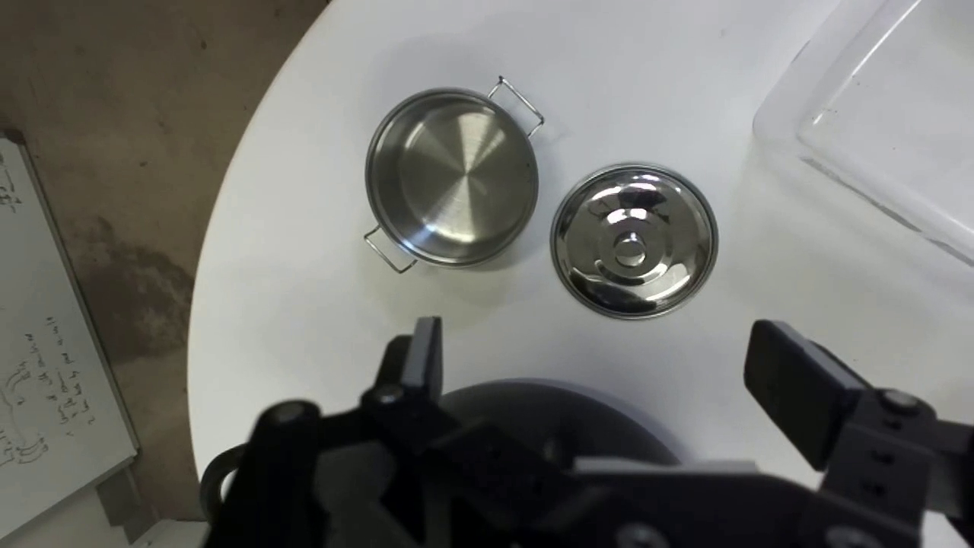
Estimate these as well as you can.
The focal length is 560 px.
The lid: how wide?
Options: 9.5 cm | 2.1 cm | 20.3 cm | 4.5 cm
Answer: 9.5 cm
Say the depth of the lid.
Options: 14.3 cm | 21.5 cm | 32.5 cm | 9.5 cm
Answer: 32.5 cm
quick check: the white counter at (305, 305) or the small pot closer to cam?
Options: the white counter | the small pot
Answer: the small pot
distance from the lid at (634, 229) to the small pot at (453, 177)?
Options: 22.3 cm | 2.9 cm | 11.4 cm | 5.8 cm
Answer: 11.4 cm
